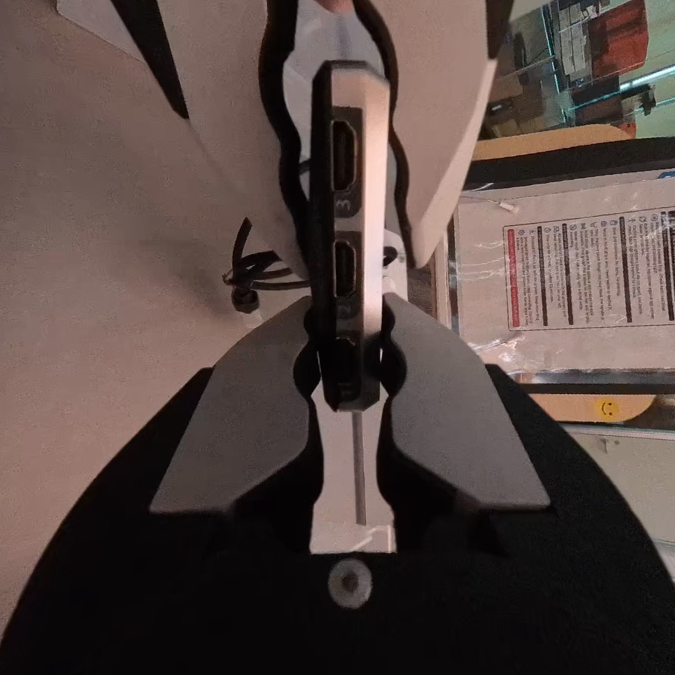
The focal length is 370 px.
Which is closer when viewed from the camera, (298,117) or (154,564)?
(154,564)

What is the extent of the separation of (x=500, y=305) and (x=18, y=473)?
0.450 m

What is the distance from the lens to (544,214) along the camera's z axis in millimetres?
421

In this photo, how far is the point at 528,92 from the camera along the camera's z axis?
331.2 cm

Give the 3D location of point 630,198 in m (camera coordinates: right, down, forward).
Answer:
(0.326, -0.156, 0.391)

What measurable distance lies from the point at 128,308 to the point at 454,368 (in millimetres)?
276

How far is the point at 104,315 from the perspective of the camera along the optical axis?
0.920 feet

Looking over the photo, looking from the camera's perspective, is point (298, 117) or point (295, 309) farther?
point (298, 117)

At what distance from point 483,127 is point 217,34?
4537 millimetres

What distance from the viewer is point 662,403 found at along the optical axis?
3668 millimetres

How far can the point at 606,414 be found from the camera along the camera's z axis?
0.404m

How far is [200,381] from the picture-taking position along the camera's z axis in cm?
9.3

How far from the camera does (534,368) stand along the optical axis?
1.387 ft

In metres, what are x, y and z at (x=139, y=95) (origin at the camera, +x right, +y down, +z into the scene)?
(-0.159, -0.198, 0.303)

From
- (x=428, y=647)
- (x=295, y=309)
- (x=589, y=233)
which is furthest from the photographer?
(x=589, y=233)

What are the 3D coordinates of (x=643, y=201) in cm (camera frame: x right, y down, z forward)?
(33.7, -15.2, 38.7)

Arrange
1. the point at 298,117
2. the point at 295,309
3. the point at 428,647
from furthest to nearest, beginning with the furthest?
1. the point at 298,117
2. the point at 295,309
3. the point at 428,647

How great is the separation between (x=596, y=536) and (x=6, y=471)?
0.301m

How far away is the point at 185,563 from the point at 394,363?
0.062 meters

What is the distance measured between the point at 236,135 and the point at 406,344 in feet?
0.233

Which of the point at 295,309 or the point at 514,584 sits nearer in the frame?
the point at 514,584

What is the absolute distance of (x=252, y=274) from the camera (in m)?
0.241

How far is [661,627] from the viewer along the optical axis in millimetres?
49
